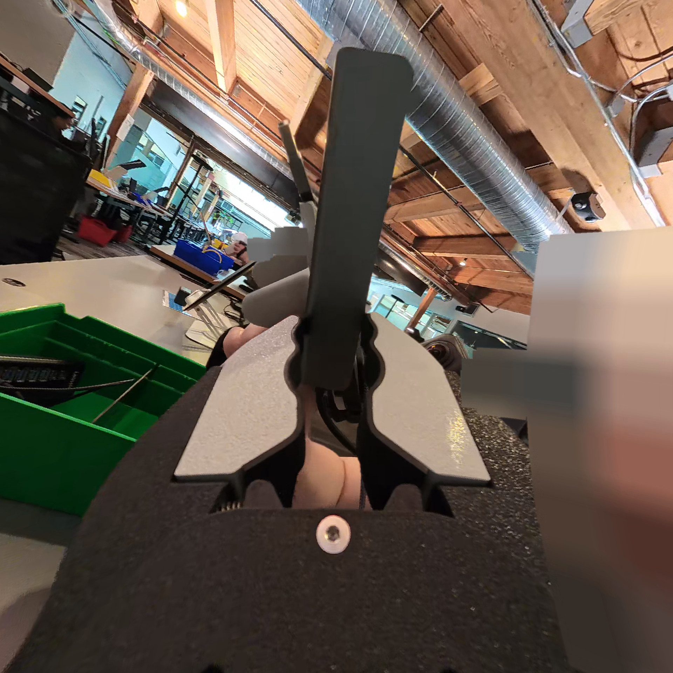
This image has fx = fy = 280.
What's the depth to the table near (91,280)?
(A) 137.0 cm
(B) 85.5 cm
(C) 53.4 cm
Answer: (B)
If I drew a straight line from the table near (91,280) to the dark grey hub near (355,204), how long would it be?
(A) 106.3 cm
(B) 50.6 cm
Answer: (A)
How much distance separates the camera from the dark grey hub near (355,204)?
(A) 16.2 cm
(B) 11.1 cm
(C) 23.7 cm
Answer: (B)
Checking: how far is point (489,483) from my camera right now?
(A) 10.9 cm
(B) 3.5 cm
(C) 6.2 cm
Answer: (C)
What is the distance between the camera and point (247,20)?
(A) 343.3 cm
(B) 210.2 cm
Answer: (A)
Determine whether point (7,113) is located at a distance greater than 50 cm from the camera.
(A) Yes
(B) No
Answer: (A)
